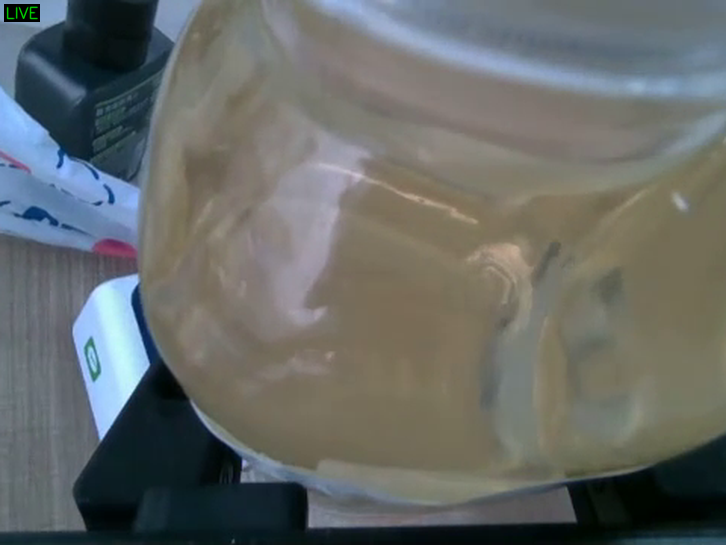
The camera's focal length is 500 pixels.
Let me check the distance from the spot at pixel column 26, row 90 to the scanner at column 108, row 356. 11.8cm
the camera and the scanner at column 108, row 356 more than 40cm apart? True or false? false
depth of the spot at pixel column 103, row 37 19.7cm
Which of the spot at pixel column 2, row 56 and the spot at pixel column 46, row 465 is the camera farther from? the spot at pixel column 2, row 56
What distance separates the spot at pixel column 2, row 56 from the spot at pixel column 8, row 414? 20.2cm
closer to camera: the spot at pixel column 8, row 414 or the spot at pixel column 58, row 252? the spot at pixel column 8, row 414
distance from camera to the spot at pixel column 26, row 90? 20.1cm
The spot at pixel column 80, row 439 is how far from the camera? 22.6cm
